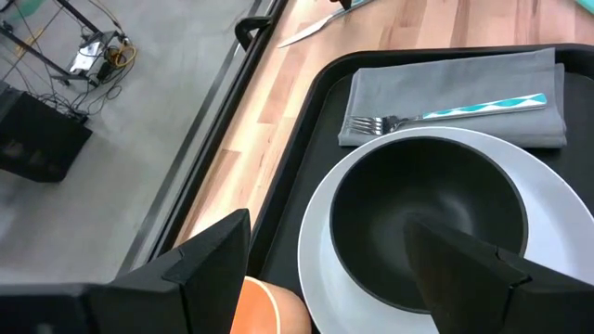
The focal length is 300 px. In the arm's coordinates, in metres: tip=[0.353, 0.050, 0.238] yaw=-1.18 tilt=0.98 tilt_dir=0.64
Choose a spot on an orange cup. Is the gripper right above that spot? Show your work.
Orange cup: at (258, 305)
Spot straight below the gripper: (382, 297)
Gap right in the picture ≈ -0.137 m
Gap up in the picture ≈ 0.011 m, ignoring height (the point only appears below the landing spot because of the viewpoint)
Picture right, in the arm's axes = (cos(yaw), sin(yaw)) = (cos(-1.18), sin(-1.18)) = (0.381, -0.925)
Picture up, in the arm's axes = (-sin(yaw), cos(yaw)) = (0.925, 0.381)
Move = gap right × picture right + gap up × picture up = -0.137 × (0.381, -0.925) + 0.011 × (0.925, 0.381) = (-0.042, 0.131) m
New position = tip + move = (0.353, 0.050) + (-0.042, 0.131) = (0.311, 0.181) m
Length of the move = √((-0.042)² + 0.131²) = 0.138 m
Lined up (within 0.02 m)? 0.138 ≥ 0.02, so no
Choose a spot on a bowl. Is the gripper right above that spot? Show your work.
Bowl: at (425, 180)
Spot straight below the gripper: (382, 297)
Gap right in the picture ≈ 0.055 m
Gap up in the picture ≈ 0.117 m
Picture right, in the arm's axes = (cos(yaw), sin(yaw)) = (cos(-1.18), sin(-1.18)) = (0.381, -0.925)
Picture up, in the arm's axes = (-sin(yaw), cos(yaw)) = (0.925, 0.381)
Move = gap right × picture right + gap up × picture up = 0.055 × (0.381, -0.925) + 0.117 × (0.925, 0.381) = (0.129, -0.006) m
New position = tip + move = (0.353, 0.050) + (0.129, -0.006) = (0.482, 0.044) m
Length of the move = √(0.129² + (-0.006)²) = 0.129 m
Lined up (within 0.02 m)? 0.129 ≥ 0.02, so no
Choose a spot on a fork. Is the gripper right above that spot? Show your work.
Fork: at (368, 125)
Spot straight below the gripper: (382, 297)
Gap right in the picture ≈ 0.006 m, ignoring height (the point only appears left of the landing spot because of the viewpoint)
Gap up in the picture ≈ 0.217 m
Picture right, in the arm's axes = (cos(yaw), sin(yaw)) = (cos(-1.18), sin(-1.18)) = (0.381, -0.925)
Picture up, in the arm's axes = (-sin(yaw), cos(yaw)) = (0.925, 0.381)
Move = gap right × picture right + gap up × picture up = 0.006 × (0.381, -0.925) + 0.217 × (0.925, 0.381) = (0.203, 0.077) m
New position = tip + move = (0.353, 0.050) + (0.203, 0.077) = (0.556, 0.127) m
Length of the move = √(0.203² + 0.077²) = 0.217 m
Lined up (within 0.02 m)? 0.217 ≥ 0.02, so no
